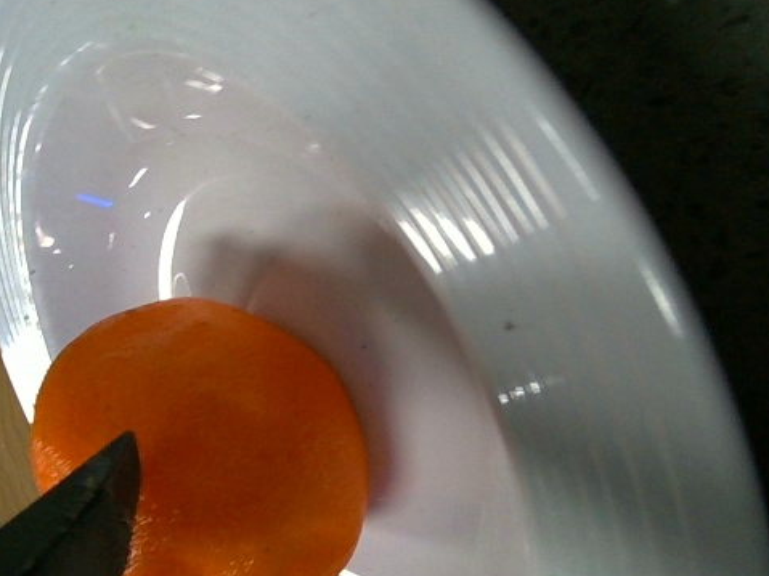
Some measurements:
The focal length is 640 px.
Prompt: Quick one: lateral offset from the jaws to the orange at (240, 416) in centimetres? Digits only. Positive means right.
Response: -2.4

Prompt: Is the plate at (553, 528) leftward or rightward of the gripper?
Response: right

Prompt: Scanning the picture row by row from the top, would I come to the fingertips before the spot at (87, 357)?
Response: no

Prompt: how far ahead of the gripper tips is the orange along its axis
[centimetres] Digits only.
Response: 1.3

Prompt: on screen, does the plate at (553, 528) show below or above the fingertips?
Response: below

